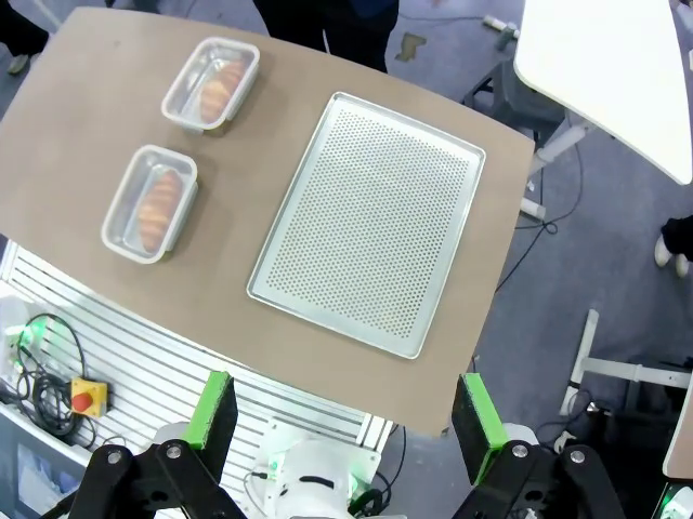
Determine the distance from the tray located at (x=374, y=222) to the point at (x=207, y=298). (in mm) Roughly 314 mm
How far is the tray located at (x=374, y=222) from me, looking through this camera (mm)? Roughly 669 mm
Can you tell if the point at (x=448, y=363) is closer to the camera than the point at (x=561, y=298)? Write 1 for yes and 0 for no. 1
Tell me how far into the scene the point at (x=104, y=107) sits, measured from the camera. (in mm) Roughly 664 mm
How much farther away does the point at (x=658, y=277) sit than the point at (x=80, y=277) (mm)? Roughly 1039 mm
